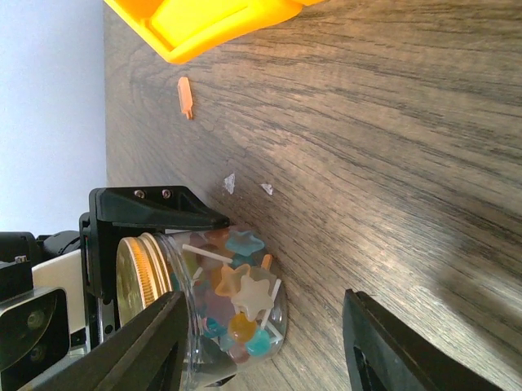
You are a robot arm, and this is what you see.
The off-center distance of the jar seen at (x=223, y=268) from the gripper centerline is 1.9cm to the left.
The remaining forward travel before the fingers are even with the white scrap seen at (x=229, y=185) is 11.6cm.
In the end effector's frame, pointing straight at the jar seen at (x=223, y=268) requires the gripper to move down.
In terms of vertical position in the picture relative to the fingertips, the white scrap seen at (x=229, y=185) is further up.
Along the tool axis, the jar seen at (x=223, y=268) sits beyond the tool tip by 5.2cm.
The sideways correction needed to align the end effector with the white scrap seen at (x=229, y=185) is 2.2cm to the left.
